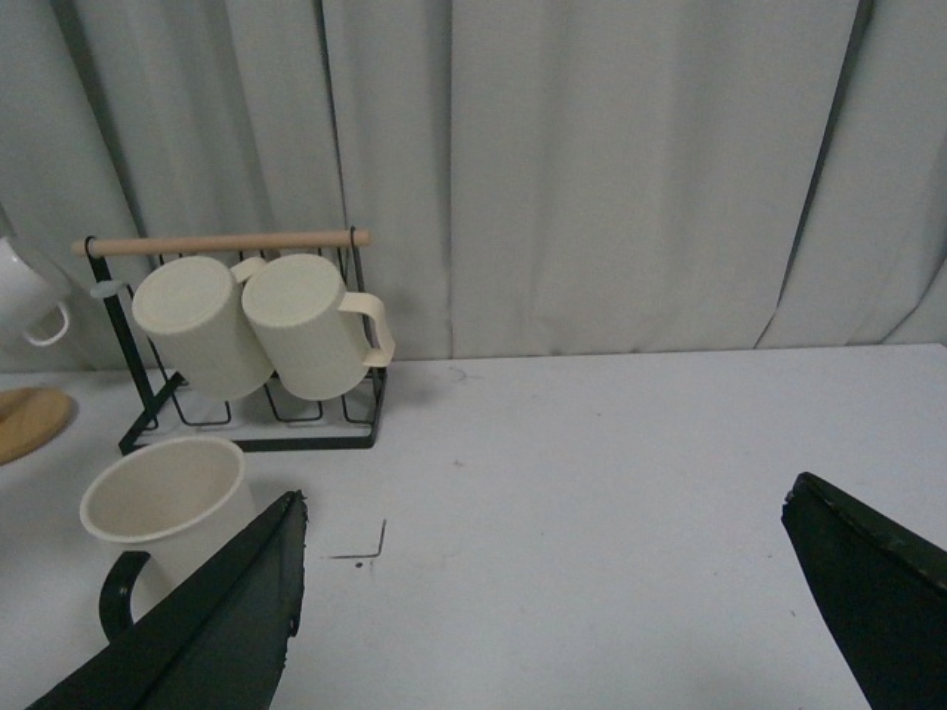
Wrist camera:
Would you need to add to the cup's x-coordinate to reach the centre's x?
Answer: Yes.
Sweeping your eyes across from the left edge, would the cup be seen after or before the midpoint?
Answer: Before.
